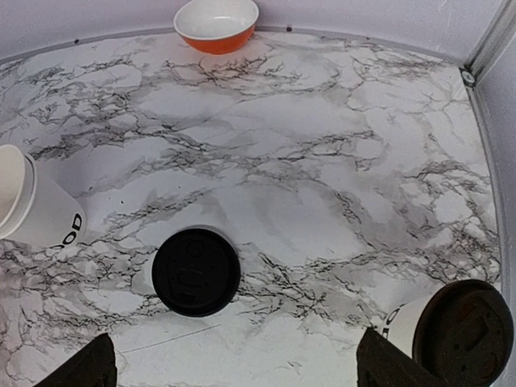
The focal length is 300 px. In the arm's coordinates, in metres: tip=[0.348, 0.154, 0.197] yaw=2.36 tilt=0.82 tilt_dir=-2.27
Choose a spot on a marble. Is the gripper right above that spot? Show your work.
Marble: at (331, 154)
Spot straight below the gripper: (252, 327)
Error right in the picture ≈ 0.095 m
Error up in the picture ≈ 0.181 m
Picture right, in the arm's axes = (cos(yaw), sin(yaw)) = (cos(2.36), sin(2.36)) = (-0.710, 0.704)
Picture up, in the arm's axes = (-sin(yaw), cos(yaw)) = (-0.704, -0.710)
Move = error right * picture right + error up * picture up = 0.095 * (-0.710, 0.704) + 0.181 * (-0.704, -0.710) = (-0.195, -0.062) m
Goal = tip + move = (0.348, 0.154) + (-0.195, -0.062) = (0.153, 0.092) m
Length of the move = sqrt((-0.195)^2 + (-0.062)^2) = 0.205 m
Lined up (within 0.02 m)? 0.205 >= 0.02, so no
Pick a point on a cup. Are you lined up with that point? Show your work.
Cup: at (456, 330)
Spot straight below the gripper: (252, 327)
Error right in the picture ≈ 0.134 m
Error up in the picture ≈ -0.012 m
Picture right, in the arm's axes = (cos(yaw), sin(yaw)) = (cos(2.36), sin(2.36)) = (-0.710, 0.704)
Picture up, in the arm's axes = (-sin(yaw), cos(yaw)) = (-0.704, -0.710)
Move = error right * picture right + error up * picture up = 0.134 * (-0.710, 0.704) + (-0.012) * (-0.704, -0.710) = (-0.087, 0.103) m
Goal = tip + move = (0.348, 0.154) + (-0.087, 0.103) = (0.261, 0.257) m
Length of the move = sqrt((-0.087)^2 + 0.103^2) = 0.135 m
Lined up (within 0.02 m)? 0.135 >= 0.02, so no
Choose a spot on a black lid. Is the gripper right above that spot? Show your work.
Black lid: at (195, 266)
Spot straight below the gripper: (252, 327)
Error right in the picture ≈ -0.053 m
Error up in the picture ≈ 0.059 m
Picture right, in the arm's axes = (cos(yaw), sin(yaw)) = (cos(2.36), sin(2.36)) = (-0.710, 0.704)
Picture up, in the arm's axes = (-sin(yaw), cos(yaw)) = (-0.704, -0.710)
Move = error right * picture right + error up * picture up = -0.053 * (-0.710, 0.704) + 0.059 * (-0.704, -0.710) = (-0.004, -0.079) m
Goal = tip + move = (0.348, 0.154) + (-0.004, -0.079) = (0.344, 0.075) m
Length of the move = sqrt((-0.004)^2 + (-0.079)^2) = 0.079 m
Lined up (within 0.02 m)? 0.079 >= 0.02, so no
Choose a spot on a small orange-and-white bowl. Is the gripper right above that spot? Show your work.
Small orange-and-white bowl: at (215, 26)
Spot straight below the gripper: (252, 327)
Error right in the picture ≈ -0.039 m
Error up in the picture ≈ 0.398 m
Picture right, in the arm's axes = (cos(yaw), sin(yaw)) = (cos(2.36), sin(2.36)) = (-0.710, 0.704)
Picture up, in the arm's axes = (-sin(yaw), cos(yaw)) = (-0.704, -0.710)
Move = error right * picture right + error up * picture up = -0.039 * (-0.710, 0.704) + 0.398 * (-0.704, -0.710) = (-0.253, -0.310) m
Goal = tip + move = (0.348, 0.154) + (-0.253, -0.310) = (0.095, -0.156) m
Length of the move = sqrt((-0.253)^2 + (-0.310)^2) = 0.400 m
Lined up (within 0.02 m)? 0.400 >= 0.02, so no
